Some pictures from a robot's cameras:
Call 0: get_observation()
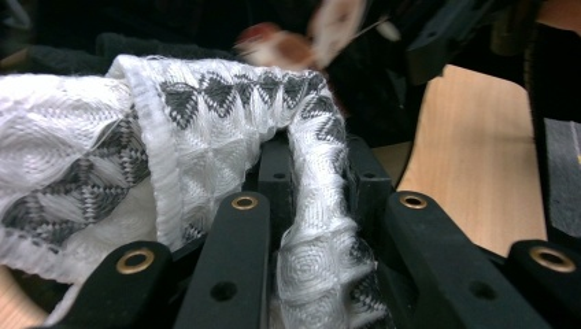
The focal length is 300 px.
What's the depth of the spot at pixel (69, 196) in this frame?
7.5cm
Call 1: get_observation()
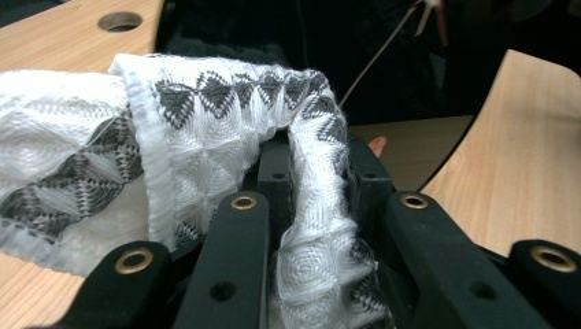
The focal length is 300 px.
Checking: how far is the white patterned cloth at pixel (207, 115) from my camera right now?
8.4cm
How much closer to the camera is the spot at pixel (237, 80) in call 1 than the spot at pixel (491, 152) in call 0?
21.3cm
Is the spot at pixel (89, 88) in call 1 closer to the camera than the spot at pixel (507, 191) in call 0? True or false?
true
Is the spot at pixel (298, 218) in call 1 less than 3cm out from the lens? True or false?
false
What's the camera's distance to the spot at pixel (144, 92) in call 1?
7.4cm
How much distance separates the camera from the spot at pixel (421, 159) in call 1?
16.8cm
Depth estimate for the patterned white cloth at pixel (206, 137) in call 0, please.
8.3cm
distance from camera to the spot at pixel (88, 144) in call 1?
7.2cm
